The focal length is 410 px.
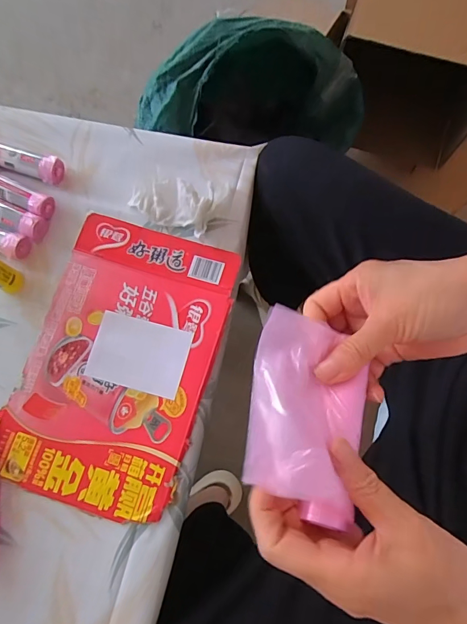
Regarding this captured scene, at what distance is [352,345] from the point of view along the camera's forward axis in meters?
0.253

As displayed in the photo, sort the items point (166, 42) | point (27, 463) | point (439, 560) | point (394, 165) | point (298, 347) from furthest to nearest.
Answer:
1. point (166, 42)
2. point (394, 165)
3. point (27, 463)
4. point (298, 347)
5. point (439, 560)

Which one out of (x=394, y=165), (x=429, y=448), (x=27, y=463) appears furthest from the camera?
(x=394, y=165)

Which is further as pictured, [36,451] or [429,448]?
[36,451]

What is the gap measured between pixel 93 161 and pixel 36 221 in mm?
106

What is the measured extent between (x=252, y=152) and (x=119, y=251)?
0.206 meters

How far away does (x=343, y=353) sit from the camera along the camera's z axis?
0.838 feet

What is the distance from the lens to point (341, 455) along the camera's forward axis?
0.221 meters

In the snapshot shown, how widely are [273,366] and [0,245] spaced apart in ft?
1.272

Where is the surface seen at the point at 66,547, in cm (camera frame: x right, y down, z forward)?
(-17.2, 24.3, 40.7)

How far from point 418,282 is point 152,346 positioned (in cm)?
30.2

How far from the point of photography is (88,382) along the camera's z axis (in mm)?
450

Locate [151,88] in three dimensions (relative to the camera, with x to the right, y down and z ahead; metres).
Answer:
(-0.121, -0.324, 0.615)

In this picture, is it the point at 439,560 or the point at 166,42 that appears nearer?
the point at 439,560

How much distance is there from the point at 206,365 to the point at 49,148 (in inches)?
13.41

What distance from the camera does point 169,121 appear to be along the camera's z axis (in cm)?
60.9

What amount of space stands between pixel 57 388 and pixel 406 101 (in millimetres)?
767

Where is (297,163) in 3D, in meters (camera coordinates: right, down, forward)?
(0.074, -0.172, 0.489)

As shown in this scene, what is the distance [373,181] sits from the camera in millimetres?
470

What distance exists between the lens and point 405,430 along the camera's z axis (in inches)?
16.10

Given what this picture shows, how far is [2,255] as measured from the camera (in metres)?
0.476

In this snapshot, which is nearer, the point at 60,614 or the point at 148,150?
the point at 60,614

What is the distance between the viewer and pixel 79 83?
1.096 m
